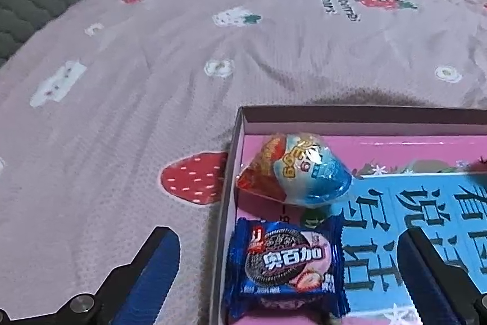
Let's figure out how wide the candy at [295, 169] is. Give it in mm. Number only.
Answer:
67
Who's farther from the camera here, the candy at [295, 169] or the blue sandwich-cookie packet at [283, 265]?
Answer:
candy
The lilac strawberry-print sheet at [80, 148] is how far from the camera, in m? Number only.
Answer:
0.280
